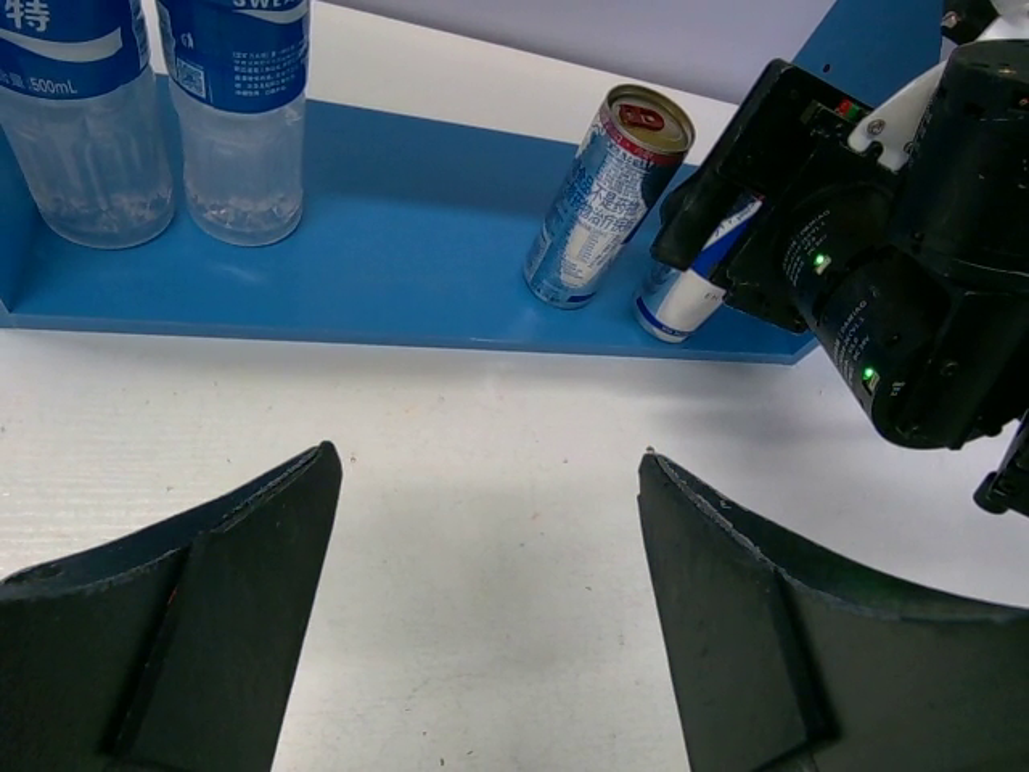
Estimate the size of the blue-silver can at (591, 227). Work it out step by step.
Actual size ≈ 13.8 cm
Edges: (551, 303), (662, 95)
Apparent size = √((662 − 551)² + (303 − 95)²) = 236 px
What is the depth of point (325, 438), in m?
0.336
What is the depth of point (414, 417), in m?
0.358
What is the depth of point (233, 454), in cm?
31.7
